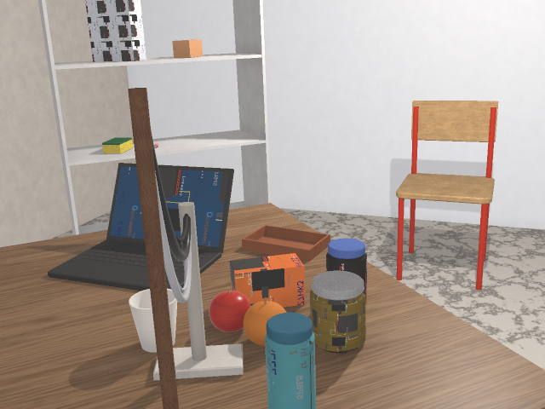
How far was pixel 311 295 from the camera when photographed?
0.876m

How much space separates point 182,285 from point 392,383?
0.476 m

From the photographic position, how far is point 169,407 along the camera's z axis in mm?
539

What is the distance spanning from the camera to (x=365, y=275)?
989 millimetres

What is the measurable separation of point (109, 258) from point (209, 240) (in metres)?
0.219

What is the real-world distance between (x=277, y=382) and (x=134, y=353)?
30.5 centimetres

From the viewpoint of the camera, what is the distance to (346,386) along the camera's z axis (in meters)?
0.790

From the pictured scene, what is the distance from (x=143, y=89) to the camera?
0.457 metres

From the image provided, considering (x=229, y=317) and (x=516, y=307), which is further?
(x=516, y=307)

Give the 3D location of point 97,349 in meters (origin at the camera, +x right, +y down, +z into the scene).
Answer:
(-0.277, 0.230, 0.909)

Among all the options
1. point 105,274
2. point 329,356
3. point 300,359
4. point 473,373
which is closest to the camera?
point 300,359

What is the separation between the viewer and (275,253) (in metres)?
1.260

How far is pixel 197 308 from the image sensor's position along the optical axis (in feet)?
2.674

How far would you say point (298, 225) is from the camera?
145.0cm

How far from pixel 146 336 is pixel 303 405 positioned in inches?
11.89

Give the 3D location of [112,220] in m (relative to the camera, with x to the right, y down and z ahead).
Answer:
(-0.383, 0.038, 1.374)

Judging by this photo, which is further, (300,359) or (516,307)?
(516,307)

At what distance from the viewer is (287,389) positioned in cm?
68.4

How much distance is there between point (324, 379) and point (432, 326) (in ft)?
0.762

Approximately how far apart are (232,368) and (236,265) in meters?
0.238

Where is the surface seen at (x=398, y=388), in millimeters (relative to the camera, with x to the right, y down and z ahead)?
(171, 251, 780)

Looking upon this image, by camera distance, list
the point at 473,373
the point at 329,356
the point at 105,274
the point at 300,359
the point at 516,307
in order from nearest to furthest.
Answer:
the point at 300,359 < the point at 473,373 < the point at 329,356 < the point at 105,274 < the point at 516,307

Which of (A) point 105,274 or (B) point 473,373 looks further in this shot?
(A) point 105,274
